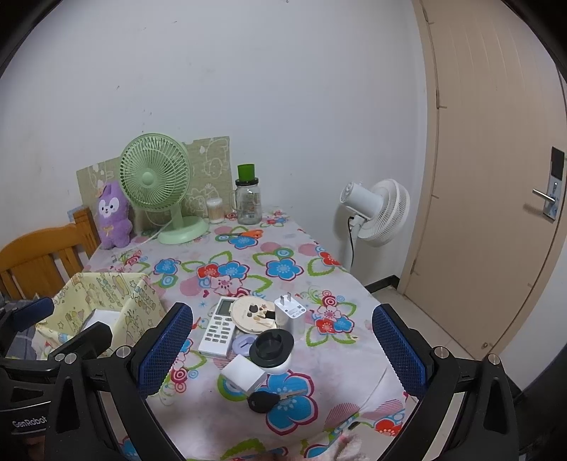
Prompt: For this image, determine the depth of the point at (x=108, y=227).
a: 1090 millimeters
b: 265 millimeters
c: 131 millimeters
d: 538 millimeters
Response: d: 538 millimeters

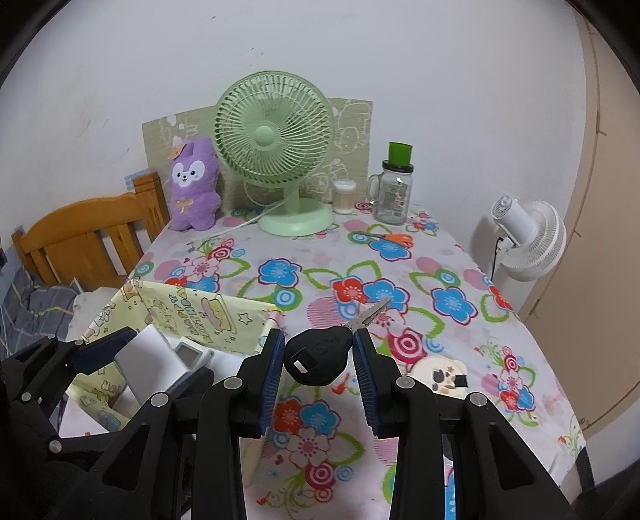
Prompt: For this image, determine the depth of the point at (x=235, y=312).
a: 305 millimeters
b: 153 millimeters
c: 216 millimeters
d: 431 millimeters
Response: c: 216 millimeters

